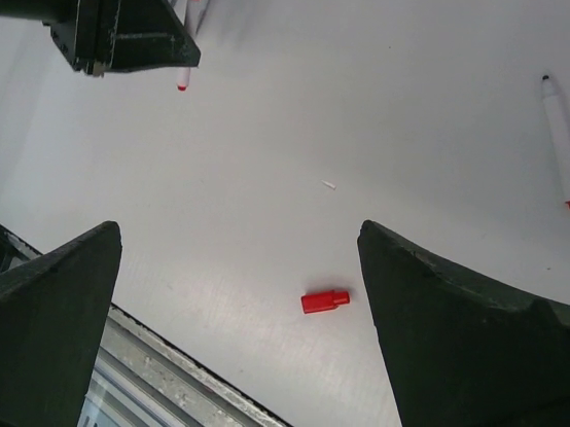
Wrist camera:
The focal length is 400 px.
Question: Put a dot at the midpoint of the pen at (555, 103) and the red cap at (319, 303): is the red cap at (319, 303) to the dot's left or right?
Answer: left

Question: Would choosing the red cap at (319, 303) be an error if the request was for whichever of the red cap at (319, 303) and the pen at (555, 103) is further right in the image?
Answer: yes

